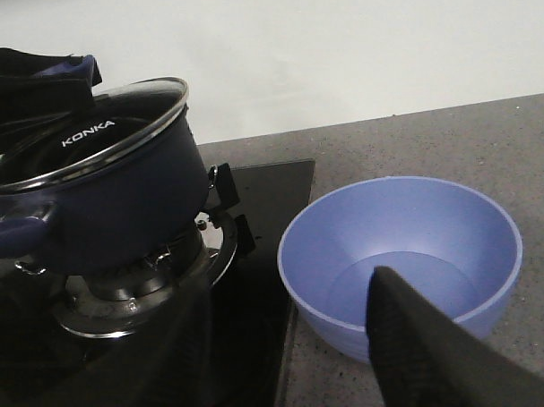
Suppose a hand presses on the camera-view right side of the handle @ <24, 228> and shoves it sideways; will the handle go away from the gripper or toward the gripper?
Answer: away from the gripper
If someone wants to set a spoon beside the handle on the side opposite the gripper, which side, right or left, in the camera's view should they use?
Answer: left
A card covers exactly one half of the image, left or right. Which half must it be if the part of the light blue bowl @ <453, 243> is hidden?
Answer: right
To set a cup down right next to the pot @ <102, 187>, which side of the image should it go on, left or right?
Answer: left
